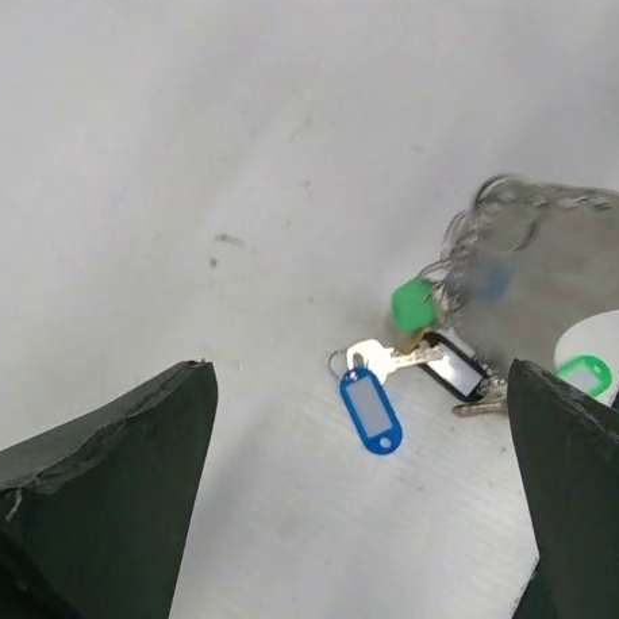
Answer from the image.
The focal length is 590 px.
Is it untrue that the blue-tagged key at x=362, y=392 is not right of the green key at x=585, y=372?
Answer:
no
In this photo, which edge of the blue-tagged key at x=362, y=392 faces toward the green key at x=585, y=372: right or left?
Answer:
right
